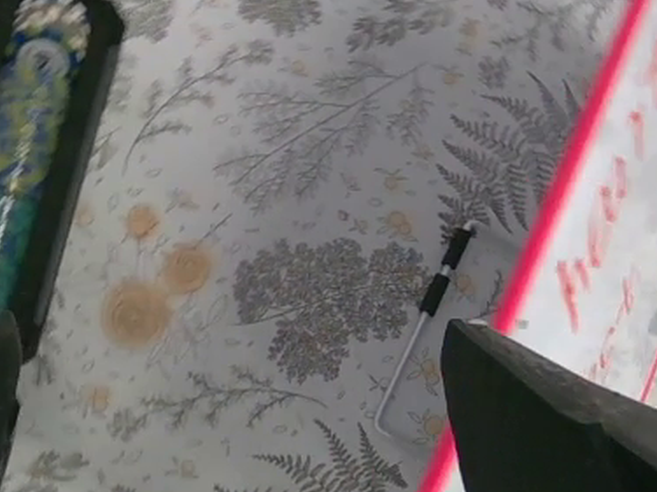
**Question:** I'd like to know which is nearer the camera: pixel (11, 344) or pixel (608, 340).
**Answer:** pixel (11, 344)

**Question:** Is pixel (573, 151) located more distant from the camera compared to pixel (545, 102)?
**Answer:** no

**Question:** is pixel (291, 277) further away than 20cm from cam
**Answer:** yes

**Question:** Tell me the distance from the camera to pixel (612, 91). A rough figure will do.
**Answer:** 27cm

**Question:** From this vantage point, how far off is pixel (63, 478)? A rough figure will do.
**Answer:** 40cm

**Question:** So how far is pixel (11, 344) from pixel (545, 102)? A rough figure will do.
**Answer:** 48cm

**Question:** Estimate the distance that separates pixel (291, 277) and pixel (608, 340). A rough figure will do.
**Answer:** 18cm

